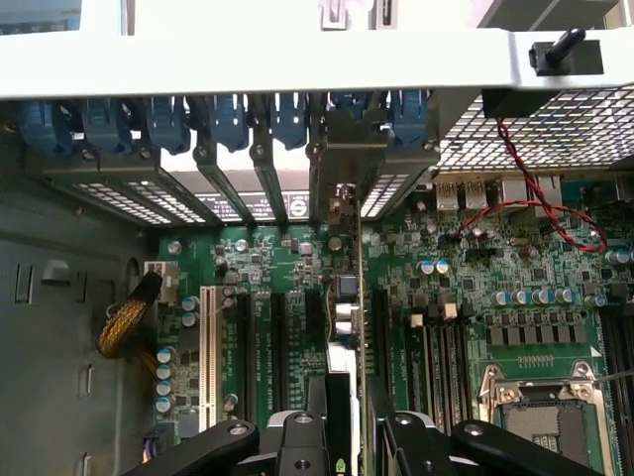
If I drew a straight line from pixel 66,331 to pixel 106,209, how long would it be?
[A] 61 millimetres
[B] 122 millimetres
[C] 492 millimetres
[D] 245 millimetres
A
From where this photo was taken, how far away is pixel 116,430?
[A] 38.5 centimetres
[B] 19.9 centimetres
B
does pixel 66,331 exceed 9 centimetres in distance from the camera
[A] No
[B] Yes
B
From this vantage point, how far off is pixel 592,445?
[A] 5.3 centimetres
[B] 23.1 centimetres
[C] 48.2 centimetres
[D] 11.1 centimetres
B
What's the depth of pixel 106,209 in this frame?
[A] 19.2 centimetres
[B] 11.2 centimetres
A
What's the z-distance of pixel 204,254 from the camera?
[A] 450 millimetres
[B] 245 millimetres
B
